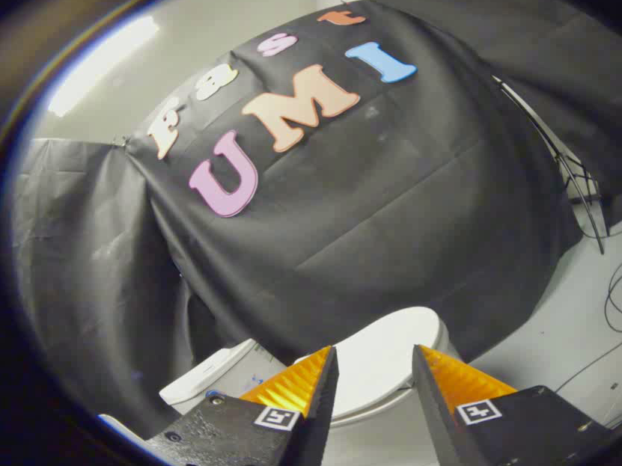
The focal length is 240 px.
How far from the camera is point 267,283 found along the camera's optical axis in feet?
2.645

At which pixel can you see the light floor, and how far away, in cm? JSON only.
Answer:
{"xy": [565, 341], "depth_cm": 27.4}

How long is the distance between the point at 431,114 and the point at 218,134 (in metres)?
0.795

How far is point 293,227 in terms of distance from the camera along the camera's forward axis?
0.764 metres

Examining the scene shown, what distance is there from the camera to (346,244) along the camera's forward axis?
721mm

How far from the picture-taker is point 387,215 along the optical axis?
677 mm

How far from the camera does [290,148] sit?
763 mm

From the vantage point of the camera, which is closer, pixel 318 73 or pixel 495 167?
pixel 495 167

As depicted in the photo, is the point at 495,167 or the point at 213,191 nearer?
the point at 495,167

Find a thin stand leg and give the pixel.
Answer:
(584,191)

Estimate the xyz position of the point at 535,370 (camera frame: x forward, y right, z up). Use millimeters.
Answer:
(286, 508, -399)

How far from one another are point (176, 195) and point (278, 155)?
517 millimetres

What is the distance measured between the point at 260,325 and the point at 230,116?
93.4 centimetres

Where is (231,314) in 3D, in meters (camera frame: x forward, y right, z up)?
(0.835, -0.321, -0.340)

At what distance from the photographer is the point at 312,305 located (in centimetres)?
76.7

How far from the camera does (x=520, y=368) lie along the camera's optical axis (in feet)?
1.117

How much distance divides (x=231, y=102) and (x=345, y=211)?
0.743 m

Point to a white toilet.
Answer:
(370, 429)

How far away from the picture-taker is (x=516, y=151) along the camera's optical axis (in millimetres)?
537
